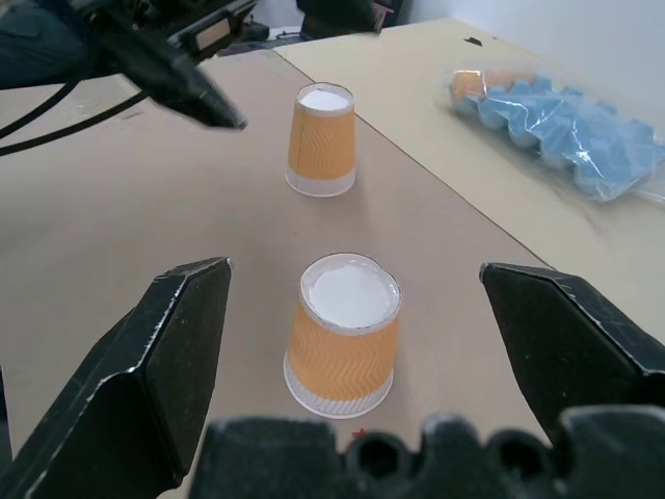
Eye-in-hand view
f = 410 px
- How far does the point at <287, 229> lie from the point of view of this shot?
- 36.2 cm
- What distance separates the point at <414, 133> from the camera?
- 50.0 cm
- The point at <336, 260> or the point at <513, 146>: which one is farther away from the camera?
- the point at <513, 146>
